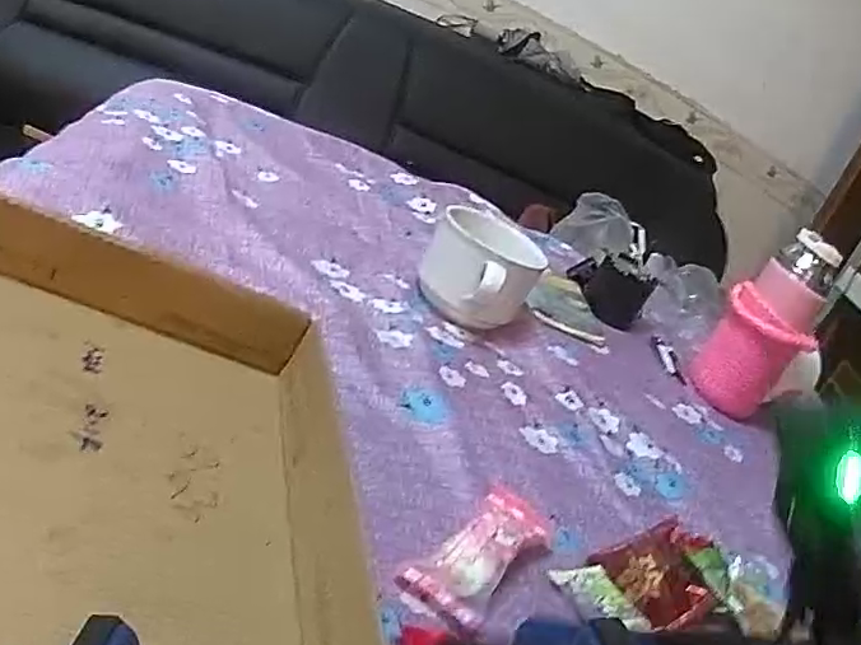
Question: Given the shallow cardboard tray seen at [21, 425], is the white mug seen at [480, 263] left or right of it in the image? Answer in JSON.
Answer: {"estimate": "right"}

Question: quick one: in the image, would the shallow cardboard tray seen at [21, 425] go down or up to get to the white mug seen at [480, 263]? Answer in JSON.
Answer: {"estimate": "up"}

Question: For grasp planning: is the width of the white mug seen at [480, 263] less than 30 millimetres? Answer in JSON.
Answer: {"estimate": false}

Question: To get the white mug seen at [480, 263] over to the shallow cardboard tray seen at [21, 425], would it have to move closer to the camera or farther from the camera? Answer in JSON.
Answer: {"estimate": "closer"}

